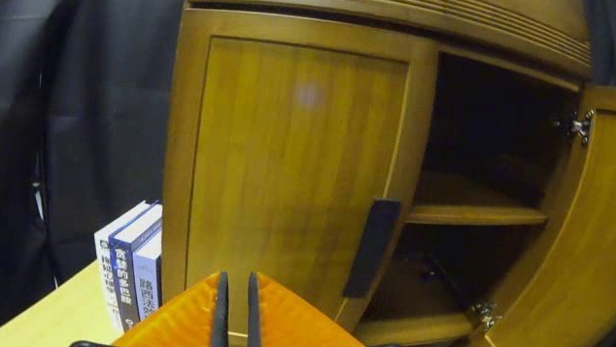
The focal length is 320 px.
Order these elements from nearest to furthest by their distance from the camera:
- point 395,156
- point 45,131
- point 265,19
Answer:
1. point 265,19
2. point 395,156
3. point 45,131

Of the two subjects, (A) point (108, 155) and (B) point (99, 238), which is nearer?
(B) point (99, 238)

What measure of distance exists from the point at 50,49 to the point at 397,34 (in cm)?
57.9

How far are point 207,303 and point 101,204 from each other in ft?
2.157

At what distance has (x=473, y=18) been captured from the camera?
0.862 feet

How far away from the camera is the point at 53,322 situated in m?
0.338

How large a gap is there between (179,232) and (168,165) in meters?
0.091

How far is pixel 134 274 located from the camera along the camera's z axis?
341 mm

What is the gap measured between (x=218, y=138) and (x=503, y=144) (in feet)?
1.678

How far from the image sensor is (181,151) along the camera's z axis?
291mm

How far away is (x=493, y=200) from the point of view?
43.0 cm

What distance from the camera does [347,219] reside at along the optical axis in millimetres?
336

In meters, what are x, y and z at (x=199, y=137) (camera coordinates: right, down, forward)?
(-0.106, -0.039, 0.291)

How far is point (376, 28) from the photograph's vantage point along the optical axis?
0.270 meters

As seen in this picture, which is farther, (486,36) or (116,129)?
(116,129)

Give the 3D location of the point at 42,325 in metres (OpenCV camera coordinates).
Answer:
(-0.412, 0.322, 0.318)

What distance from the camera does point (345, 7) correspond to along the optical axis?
0.256 meters

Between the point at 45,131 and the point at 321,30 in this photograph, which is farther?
the point at 45,131

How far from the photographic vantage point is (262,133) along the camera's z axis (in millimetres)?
297

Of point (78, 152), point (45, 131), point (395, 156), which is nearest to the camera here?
point (395, 156)

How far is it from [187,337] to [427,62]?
31.9 centimetres

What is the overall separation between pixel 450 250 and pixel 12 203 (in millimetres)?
943

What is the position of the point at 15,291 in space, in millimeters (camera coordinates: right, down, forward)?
(-615, 343, 413)
